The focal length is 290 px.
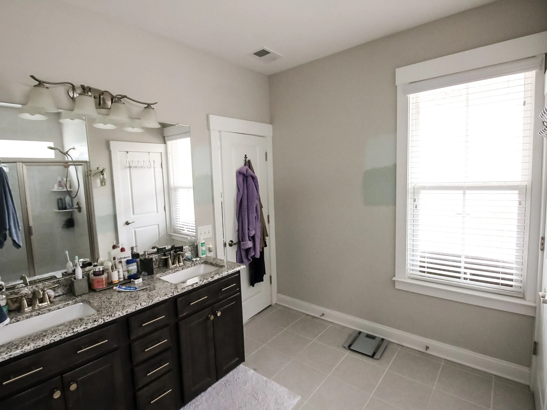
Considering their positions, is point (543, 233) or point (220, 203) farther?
point (220, 203)

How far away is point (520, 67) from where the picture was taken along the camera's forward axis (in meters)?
2.03

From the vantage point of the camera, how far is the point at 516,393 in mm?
2094

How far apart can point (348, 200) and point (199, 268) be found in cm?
157

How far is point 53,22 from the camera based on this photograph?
1814 millimetres

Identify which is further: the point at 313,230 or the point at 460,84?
the point at 313,230

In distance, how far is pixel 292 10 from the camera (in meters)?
2.10

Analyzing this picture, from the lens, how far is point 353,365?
246 centimetres

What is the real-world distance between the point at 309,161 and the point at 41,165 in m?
2.31

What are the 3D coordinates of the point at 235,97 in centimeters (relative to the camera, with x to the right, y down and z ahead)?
(-39, -113, 302)

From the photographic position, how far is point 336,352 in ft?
8.70

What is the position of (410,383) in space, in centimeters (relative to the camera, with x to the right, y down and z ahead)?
(105, 137, 224)

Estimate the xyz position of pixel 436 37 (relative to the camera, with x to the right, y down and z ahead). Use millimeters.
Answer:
(1298, -1340, 2333)

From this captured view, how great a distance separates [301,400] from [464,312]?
1.49 metres

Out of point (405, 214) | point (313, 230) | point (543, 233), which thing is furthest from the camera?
point (313, 230)

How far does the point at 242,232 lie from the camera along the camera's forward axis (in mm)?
3037

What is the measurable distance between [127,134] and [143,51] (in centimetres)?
68

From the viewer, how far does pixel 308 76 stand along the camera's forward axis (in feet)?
10.1

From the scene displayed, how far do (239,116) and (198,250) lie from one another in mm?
1449

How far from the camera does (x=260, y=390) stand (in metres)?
2.21

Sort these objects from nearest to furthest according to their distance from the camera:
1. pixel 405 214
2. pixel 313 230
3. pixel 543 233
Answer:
pixel 543 233, pixel 405 214, pixel 313 230

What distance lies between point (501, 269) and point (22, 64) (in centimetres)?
352
